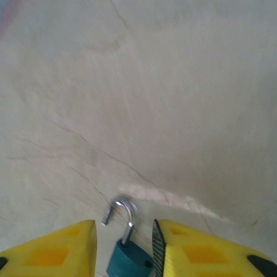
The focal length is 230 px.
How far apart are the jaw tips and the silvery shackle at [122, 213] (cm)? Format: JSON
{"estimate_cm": 4.3}
